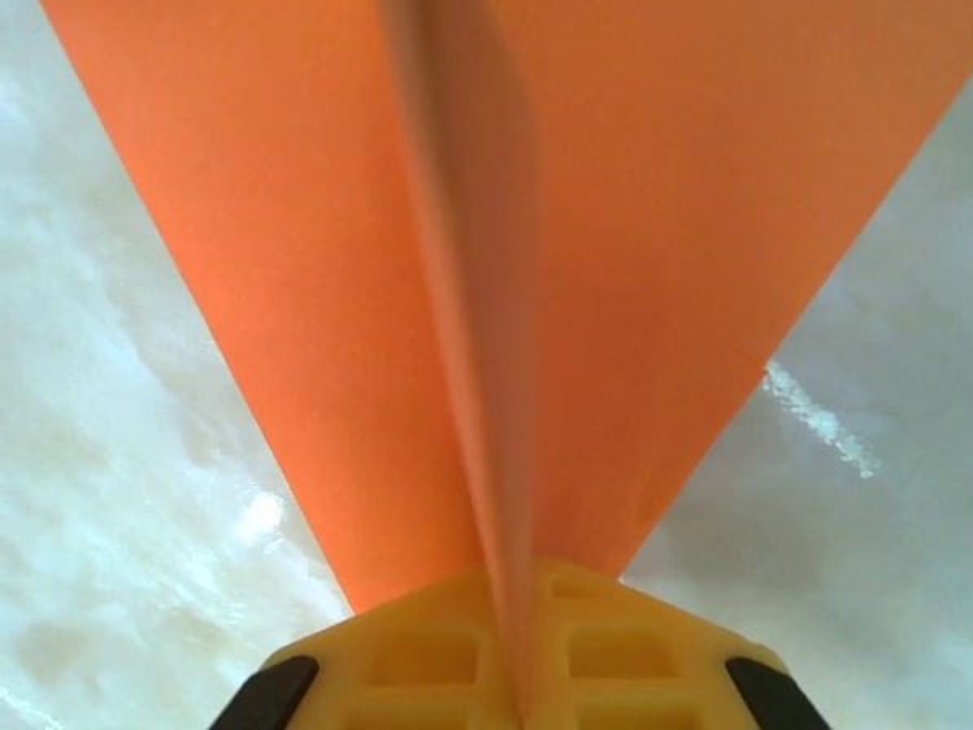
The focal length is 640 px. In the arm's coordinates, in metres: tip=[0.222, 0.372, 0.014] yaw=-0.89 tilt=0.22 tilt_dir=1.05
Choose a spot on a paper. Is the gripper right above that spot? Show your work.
Paper: pixel (491, 274)
Going straight down, the gripper lands at: (529, 566)
Offset right in the image ≈ -0.005 m
Offset up in the image ≈ 0.045 m
Image right, in the arm's axes = (cos(yaw), sin(yaw)) = (cos(-0.89), sin(-0.89)) = (0.629, -0.777)
Image up, in the arm's axes = (-sin(yaw), cos(yaw)) = (0.777, 0.629)
Move = offset right × image right + offset up × image up = -0.005 × (0.629, -0.777) + 0.045 × (0.777, 0.629) = (0.032, 0.032) m
Goal = tip + move = (0.222, 0.372) + (0.032, 0.032) = (0.254, 0.404) m
Length of the move = √(0.032² + 0.032²) = 0.045 m
Lined up (within 0.02 m)? 0.045 ≥ 0.02, so no
